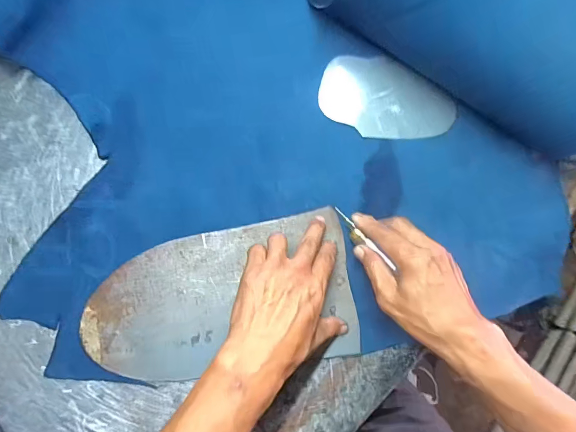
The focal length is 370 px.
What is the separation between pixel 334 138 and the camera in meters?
0.416

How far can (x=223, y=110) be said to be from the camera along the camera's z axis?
41.4cm

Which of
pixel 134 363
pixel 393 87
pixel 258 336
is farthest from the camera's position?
pixel 393 87

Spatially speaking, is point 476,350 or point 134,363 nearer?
point 476,350

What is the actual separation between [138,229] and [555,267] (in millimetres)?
471

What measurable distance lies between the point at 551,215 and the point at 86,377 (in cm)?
53.1

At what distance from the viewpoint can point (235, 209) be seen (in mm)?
401

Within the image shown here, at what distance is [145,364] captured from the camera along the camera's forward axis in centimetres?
37.6

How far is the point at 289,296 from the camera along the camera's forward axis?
31.3 centimetres

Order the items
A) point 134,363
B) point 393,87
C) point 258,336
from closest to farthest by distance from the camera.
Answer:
1. point 258,336
2. point 134,363
3. point 393,87

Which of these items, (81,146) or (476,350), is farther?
(81,146)

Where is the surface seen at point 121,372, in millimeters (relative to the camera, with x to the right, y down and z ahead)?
(-170, 160, 373)

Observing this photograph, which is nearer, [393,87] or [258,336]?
[258,336]

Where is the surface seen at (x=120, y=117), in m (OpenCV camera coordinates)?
(-0.184, -0.108, 0.402)

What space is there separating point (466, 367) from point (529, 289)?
18.8 cm

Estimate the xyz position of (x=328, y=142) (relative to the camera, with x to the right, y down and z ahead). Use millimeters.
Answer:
(47, -83, 416)

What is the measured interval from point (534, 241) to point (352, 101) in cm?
25.9

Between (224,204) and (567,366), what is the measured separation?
1.515 metres

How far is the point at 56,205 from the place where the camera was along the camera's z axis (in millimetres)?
393

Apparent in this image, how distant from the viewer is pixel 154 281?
1.271ft

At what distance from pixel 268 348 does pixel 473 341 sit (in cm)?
16.5

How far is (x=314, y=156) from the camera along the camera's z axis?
1.357 ft

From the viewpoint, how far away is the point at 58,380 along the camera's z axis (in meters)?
0.372
